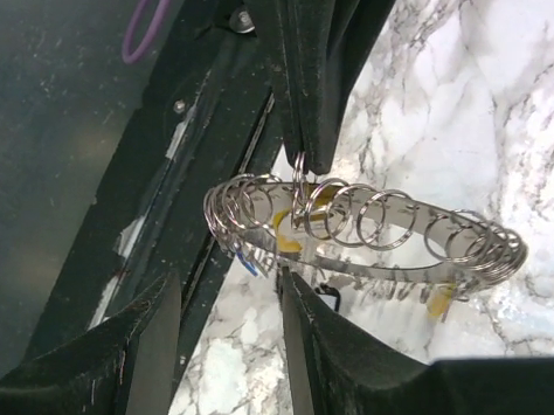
pixel (465, 317) distance from lens (cm): 31.4
pixel (116, 387) observed depth (cm): 7.6
pixel (181, 178) depth value (cm): 40.4
pixel (465, 317) to pixel (181, 178) straight line (cm): 25.1
range to pixel (452, 209) (cm): 33.6
distance between pixel (116, 387) and pixel (452, 209) (cm): 30.3
pixel (386, 2) camera distance (cm): 16.1
